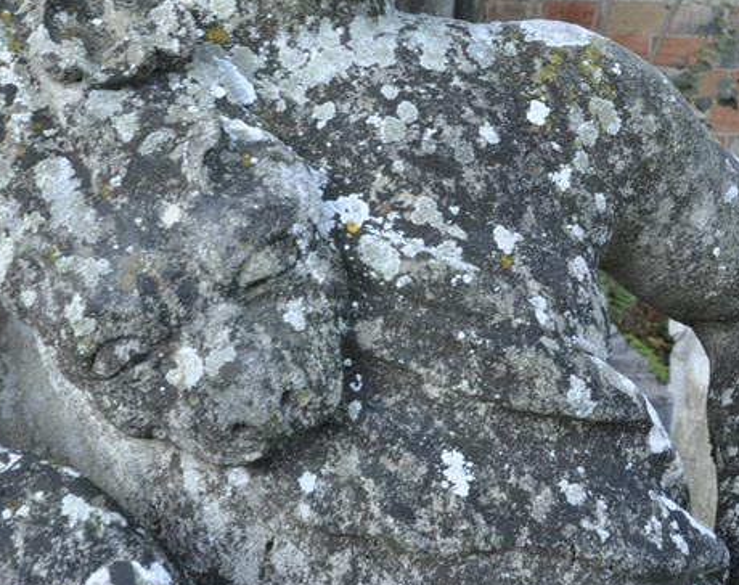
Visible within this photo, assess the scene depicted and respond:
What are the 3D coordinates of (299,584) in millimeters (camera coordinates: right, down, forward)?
(-58, 242, 1379)

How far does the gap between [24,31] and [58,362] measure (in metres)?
0.28

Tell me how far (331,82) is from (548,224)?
23cm

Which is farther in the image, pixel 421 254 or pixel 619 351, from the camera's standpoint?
pixel 619 351

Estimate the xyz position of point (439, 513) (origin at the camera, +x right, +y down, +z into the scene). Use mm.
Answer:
(58, 182, 1377)

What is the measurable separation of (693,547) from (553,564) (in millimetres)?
137

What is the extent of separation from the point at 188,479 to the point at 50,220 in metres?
0.24

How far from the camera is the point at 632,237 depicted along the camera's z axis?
1628 mm

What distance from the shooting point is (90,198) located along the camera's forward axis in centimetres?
136

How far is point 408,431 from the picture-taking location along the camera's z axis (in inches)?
54.9

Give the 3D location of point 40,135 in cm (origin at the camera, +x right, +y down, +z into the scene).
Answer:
(-27, -13, 138)

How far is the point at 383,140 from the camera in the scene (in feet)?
4.86

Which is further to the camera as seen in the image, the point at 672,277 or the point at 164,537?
the point at 672,277

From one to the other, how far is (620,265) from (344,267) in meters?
0.38

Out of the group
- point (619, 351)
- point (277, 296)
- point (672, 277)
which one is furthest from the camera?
point (619, 351)

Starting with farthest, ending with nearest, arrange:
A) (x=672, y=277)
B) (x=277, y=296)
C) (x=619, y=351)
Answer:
1. (x=619, y=351)
2. (x=672, y=277)
3. (x=277, y=296)

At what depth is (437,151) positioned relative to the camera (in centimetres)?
149

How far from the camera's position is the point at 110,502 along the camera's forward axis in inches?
52.5

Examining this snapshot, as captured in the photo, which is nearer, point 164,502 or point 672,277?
point 164,502

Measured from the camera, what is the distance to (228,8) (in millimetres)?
1520

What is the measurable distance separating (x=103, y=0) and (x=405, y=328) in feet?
1.26

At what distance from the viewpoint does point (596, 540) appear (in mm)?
1406

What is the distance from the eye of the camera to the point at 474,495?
1.39 meters
